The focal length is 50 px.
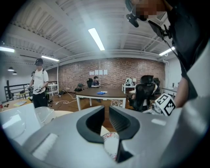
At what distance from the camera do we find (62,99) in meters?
2.114

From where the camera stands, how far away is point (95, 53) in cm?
254.5

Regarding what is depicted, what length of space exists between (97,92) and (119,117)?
1.230 metres

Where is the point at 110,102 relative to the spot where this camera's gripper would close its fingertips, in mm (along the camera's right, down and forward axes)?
(199, 869, 1986)

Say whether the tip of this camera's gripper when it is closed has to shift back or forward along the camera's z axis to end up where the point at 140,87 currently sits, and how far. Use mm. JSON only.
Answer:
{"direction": "forward", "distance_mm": 769}

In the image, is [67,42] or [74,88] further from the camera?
[74,88]

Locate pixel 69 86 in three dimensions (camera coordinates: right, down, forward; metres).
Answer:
(-2.764, 0.356, 3.302)

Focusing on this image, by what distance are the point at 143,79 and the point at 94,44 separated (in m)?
2.750

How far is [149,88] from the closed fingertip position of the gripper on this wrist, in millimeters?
1089

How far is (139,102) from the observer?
895mm

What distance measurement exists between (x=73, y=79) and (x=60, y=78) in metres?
1.576

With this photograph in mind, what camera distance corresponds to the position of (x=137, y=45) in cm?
212.6

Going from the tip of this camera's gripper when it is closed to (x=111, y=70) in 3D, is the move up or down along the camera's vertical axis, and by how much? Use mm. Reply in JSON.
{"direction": "up", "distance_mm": 728}

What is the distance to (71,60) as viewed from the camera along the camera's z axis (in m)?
3.133

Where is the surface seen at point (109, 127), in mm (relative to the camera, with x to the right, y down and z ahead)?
(99, 1037, 894)

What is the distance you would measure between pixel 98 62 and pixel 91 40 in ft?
4.338

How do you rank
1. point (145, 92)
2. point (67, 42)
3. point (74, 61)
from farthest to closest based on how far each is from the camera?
point (74, 61) → point (67, 42) → point (145, 92)

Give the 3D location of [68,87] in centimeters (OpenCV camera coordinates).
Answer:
(-289.0, 49.1, 332.6)

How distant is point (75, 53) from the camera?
2.938 meters

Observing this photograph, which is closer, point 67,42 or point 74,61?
point 67,42

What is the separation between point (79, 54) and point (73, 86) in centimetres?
224.2

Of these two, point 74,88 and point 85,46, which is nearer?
point 85,46

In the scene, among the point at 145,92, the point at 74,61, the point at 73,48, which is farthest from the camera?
the point at 74,61

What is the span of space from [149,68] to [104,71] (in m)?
2.910

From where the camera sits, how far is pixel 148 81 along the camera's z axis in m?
0.779

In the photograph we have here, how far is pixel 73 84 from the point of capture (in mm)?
3231

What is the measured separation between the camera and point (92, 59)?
116.04 inches
